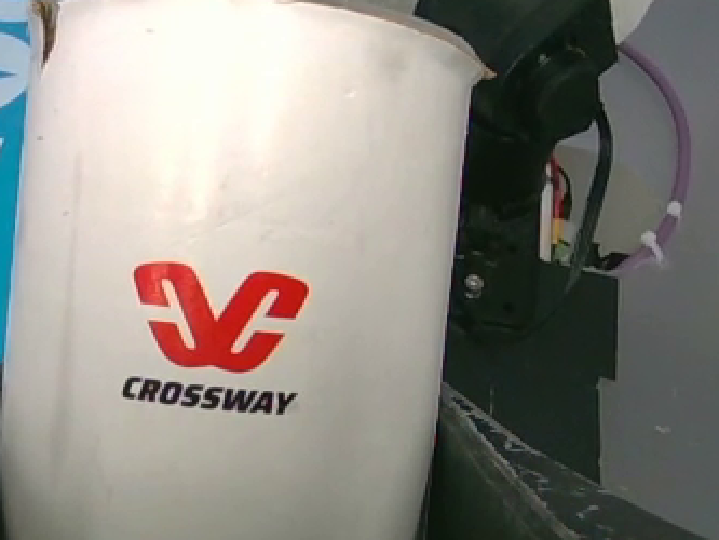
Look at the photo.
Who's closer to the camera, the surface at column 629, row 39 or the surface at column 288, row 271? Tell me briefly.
Pretty sure it's the surface at column 288, row 271.
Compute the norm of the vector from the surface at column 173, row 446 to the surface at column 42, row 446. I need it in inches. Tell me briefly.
About 0.7 inches apart.
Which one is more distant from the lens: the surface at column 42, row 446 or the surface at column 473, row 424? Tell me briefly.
The surface at column 473, row 424, by depth.
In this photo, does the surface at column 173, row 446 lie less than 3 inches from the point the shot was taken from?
no
